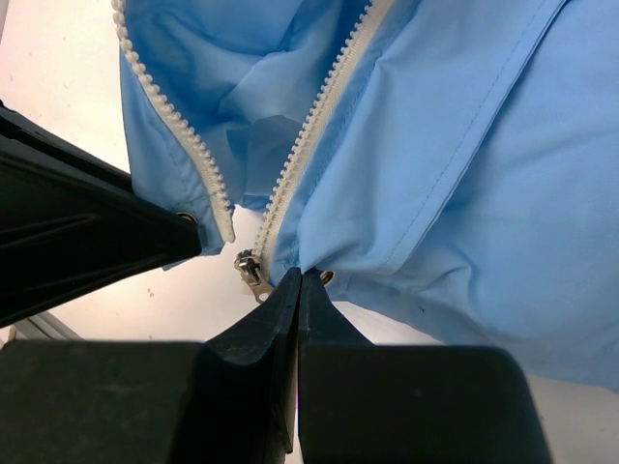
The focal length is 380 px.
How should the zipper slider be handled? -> Grip it firmly and pull gently along the teeth.
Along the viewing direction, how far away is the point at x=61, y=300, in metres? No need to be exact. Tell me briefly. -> Around 0.13 m.
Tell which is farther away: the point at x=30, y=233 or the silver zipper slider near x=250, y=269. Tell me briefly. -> I'd go with the silver zipper slider near x=250, y=269.
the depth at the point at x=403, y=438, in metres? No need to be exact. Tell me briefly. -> Roughly 0.03 m.
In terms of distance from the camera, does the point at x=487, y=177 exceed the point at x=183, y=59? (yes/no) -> yes
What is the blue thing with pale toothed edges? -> It is a piece of blue fabric with an open zipper, like a jacket.
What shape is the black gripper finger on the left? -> It is a long wedge that tapers toward its tip.
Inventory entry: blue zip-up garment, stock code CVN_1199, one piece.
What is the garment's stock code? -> The garment's stock code is CVN_1199.
